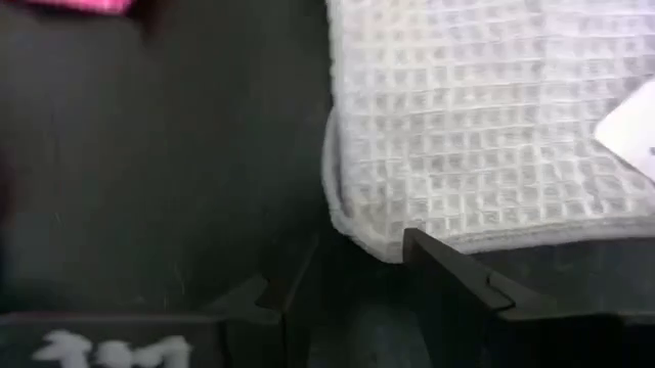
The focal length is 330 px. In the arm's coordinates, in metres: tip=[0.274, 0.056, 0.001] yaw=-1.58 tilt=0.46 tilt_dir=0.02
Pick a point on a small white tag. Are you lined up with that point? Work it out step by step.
Small white tag: pixel (626, 128)
Spot straight below the gripper: (358, 241)
Offset right in the image ≈ 0.100 m
Offset up in the image ≈ 0.041 m
Image right, in the arm's axes = (cos(yaw), sin(yaw)) = (cos(-1.58), sin(-1.58)) = (-0.009, -1.000)
Image up, in the arm's axes = (-sin(yaw), cos(yaw)) = (1.000, -0.009)
Move = offset right × image right + offset up × image up = 0.100 × (-0.009, -1.000) + 0.041 × (1.000, -0.009) = (0.040, -0.100) m
Target = tip + move = (0.274, 0.056) + (0.040, -0.100) = (0.314, -0.044) m
Distance to move = √(0.040² + (-0.100)²) = 0.108 m
Lined up (within 0.02 m)? 0.108 ≥ 0.02, so no
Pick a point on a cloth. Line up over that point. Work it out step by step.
Cloth: pixel (478, 83)
Spot straight below the gripper: (358, 241)
Offset right in the image ≈ 0.045 m
Offset up in the image ≈ 0.058 m
Image right, in the arm's axes = (cos(yaw), sin(yaw)) = (cos(-1.58), sin(-1.58)) = (-0.009, -1.000)
Image up, in the arm's axes = (-sin(yaw), cos(yaw)) = (1.000, -0.009)
Move = offset right × image right + offset up × image up = 0.045 × (-0.009, -1.000) + 0.058 × (1.000, -0.009) = (0.058, -0.046) m
Target = tip + move = (0.274, 0.056) + (0.058, -0.046) = (0.332, 0.010) m
Distance to move = √(0.058² + (-0.046)²) = 0.074 m
Lined up before the move (within 0.02 m)? 0.074 ≥ 0.02, so no
